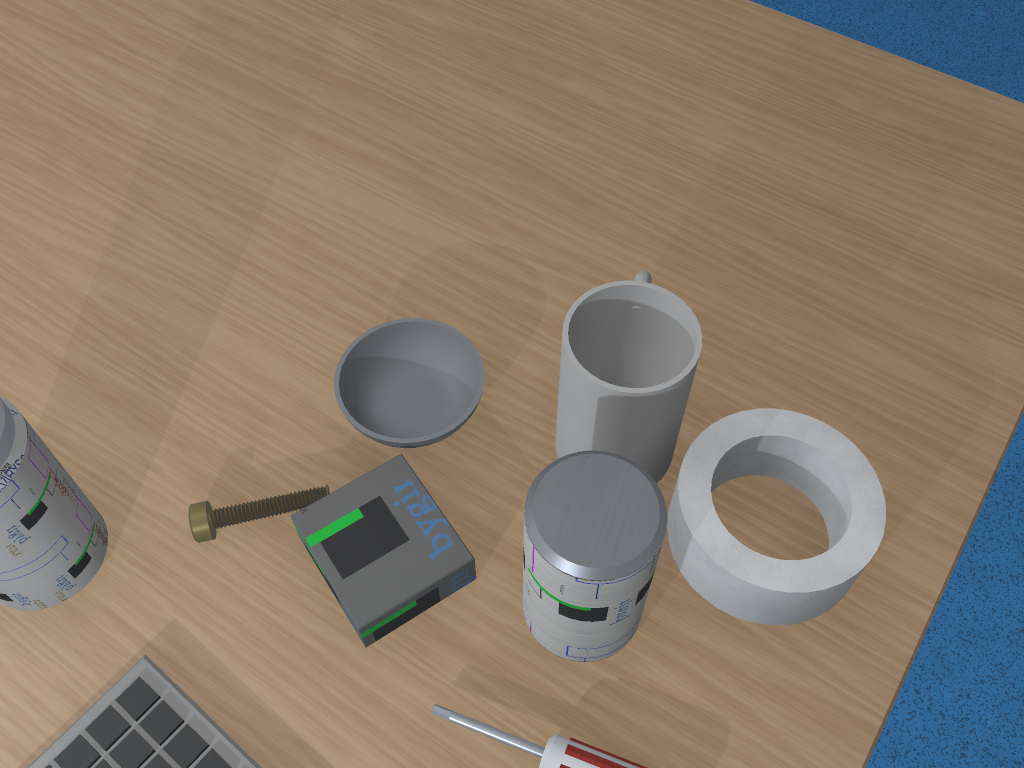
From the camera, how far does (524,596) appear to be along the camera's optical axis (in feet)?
1.72

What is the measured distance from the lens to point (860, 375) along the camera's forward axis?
0.64 metres

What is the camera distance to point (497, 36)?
831 millimetres

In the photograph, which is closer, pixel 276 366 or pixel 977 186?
pixel 276 366

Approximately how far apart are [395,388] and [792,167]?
34.8 centimetres

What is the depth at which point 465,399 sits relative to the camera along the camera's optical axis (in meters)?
0.62

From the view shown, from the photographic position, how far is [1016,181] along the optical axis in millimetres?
736

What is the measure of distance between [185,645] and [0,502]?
0.13 metres

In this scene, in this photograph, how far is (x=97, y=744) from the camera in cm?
50.2

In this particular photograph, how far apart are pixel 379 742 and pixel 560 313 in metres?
0.30

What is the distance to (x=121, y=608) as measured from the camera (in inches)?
21.90

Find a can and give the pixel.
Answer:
(590, 553)

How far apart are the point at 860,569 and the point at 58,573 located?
1.393 ft

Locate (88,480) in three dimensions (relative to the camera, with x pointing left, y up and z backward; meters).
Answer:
(0.256, -0.058, -0.601)

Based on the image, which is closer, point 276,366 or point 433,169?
point 276,366

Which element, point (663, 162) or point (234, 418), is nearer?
point (234, 418)

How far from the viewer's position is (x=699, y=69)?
80.7cm

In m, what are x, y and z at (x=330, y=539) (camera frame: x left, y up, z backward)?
(0.100, -0.086, -0.546)
